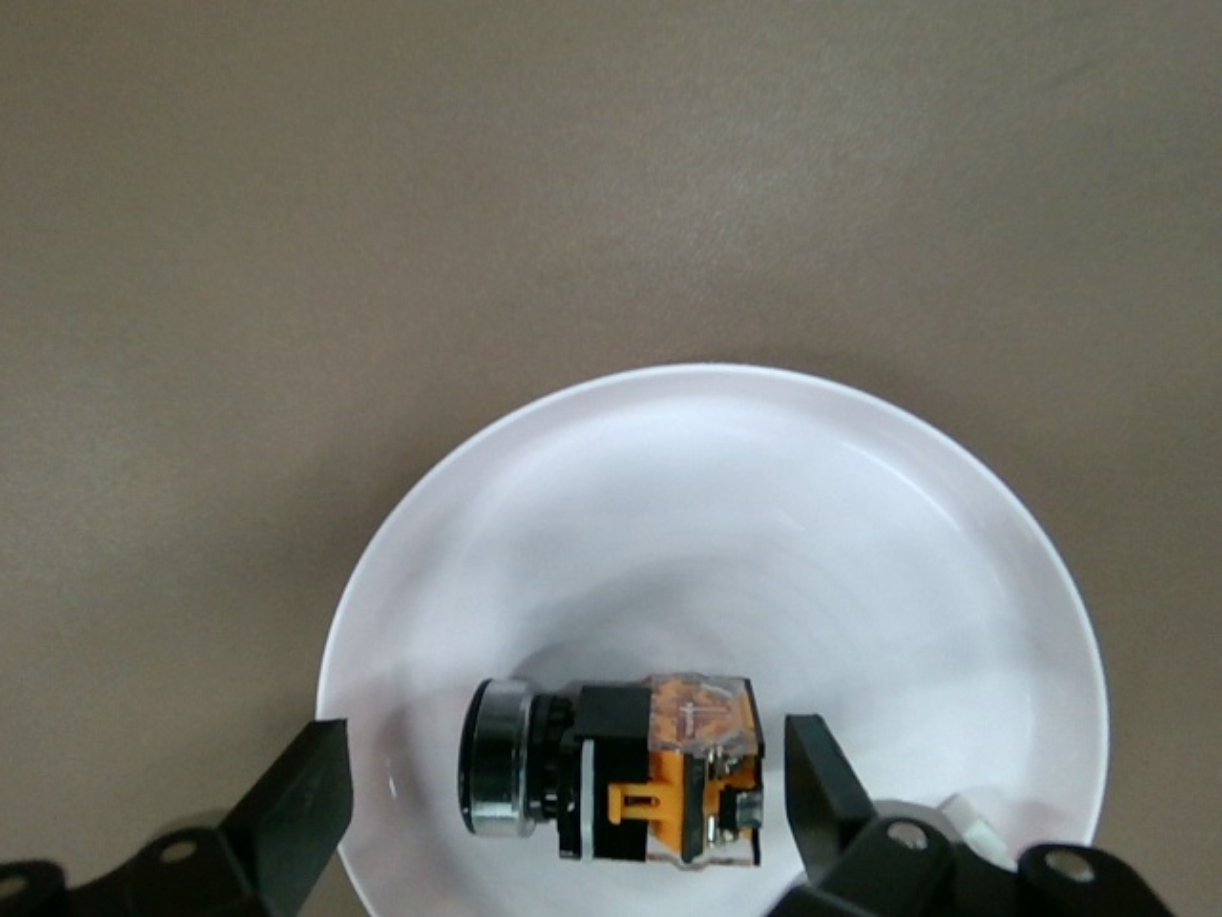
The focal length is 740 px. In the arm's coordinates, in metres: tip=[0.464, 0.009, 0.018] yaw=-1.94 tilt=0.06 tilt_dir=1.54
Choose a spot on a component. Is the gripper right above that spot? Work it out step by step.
Component: at (642, 768)
Where the gripper would land: (566, 730)
Offset right in the image ≈ 0.017 m
Offset up in the image ≈ -0.005 m
Image right, in the arm's axes = (cos(yaw), sin(yaw)) = (cos(-1.94), sin(-1.94)) = (-0.361, -0.933)
Image up, in the arm's axes = (-sin(yaw), cos(yaw)) = (0.933, -0.361)
Move = offset right × image right + offset up × image up = 0.017 × (-0.361, -0.933) + (-0.005) × (0.933, -0.361) = (-0.011, -0.014) m
New position = tip + move = (0.464, 0.009) + (-0.011, -0.014) = (0.453, -0.005) m
Distance to move = √((-0.011)² + (-0.014)²) = 0.018 m
Lined up (within 0.02 m)? 0.018 < 0.02, so yes
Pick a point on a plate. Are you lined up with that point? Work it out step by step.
Plate: at (770, 526)
Where the gripper would land: (566, 730)
Offset right in the image ≈ 0.048 m
Offset up in the image ≈ 0.041 m
Image right, in the arm's axes = (cos(yaw), sin(yaw)) = (cos(-1.94), sin(-1.94)) = (-0.361, -0.933)
Image up, in the arm's axes = (-sin(yaw), cos(yaw)) = (0.933, -0.361)
Move = offset right × image right + offset up × image up = 0.048 × (-0.361, -0.933) + 0.041 × (0.933, -0.361) = (0.021, -0.060) m
New position = tip + move = (0.464, 0.009) + (0.021, -0.060) = (0.485, -0.051) m
Distance to move = √(0.021² + (-0.060)²) = 0.064 m
Lined up (within 0.02 m)? 0.064 ≥ 0.02, so no
